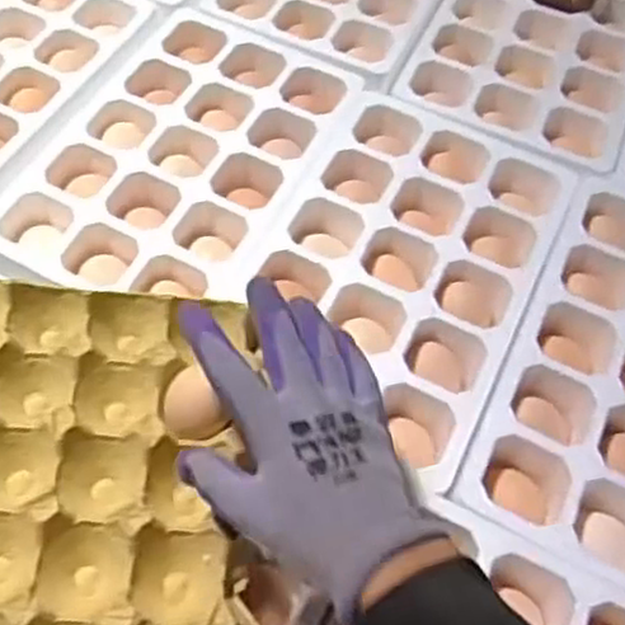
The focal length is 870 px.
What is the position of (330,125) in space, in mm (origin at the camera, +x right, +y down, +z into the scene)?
(15, -152, 705)

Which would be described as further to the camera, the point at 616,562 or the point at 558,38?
the point at 558,38

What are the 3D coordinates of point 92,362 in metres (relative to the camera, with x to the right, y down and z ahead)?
(-0.135, 0.031, 0.530)

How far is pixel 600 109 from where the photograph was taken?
791 millimetres

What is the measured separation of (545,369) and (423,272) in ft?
0.36

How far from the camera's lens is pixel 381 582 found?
0.38 meters

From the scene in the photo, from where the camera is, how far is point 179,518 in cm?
51.2

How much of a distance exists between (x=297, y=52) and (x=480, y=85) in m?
0.16

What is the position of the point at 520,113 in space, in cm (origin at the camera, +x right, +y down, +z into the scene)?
(17.9, -17.3, 77.1)

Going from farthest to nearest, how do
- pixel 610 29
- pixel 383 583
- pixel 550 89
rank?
pixel 610 29 > pixel 550 89 > pixel 383 583

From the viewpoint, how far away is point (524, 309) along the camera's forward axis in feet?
2.08

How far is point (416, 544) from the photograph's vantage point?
394mm

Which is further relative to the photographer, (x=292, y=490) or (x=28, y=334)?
(x=28, y=334)

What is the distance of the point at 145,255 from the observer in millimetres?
614

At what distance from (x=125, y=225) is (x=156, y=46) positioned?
197 millimetres

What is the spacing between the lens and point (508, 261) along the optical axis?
2.280 ft

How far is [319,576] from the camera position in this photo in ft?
1.28

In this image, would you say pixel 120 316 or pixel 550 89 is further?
pixel 550 89

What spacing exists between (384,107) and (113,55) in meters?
0.24

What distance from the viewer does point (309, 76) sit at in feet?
2.50

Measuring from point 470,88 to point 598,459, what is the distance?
0.35 metres

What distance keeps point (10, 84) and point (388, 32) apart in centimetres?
33.9

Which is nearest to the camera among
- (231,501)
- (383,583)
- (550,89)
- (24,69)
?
(383,583)
